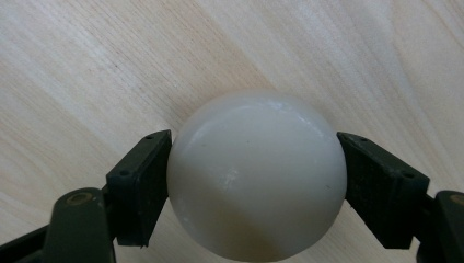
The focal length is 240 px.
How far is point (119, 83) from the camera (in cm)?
11.7
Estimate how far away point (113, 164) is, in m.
0.129
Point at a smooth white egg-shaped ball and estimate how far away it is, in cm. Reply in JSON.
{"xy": [256, 169], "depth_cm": 7.3}
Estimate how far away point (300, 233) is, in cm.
7.7
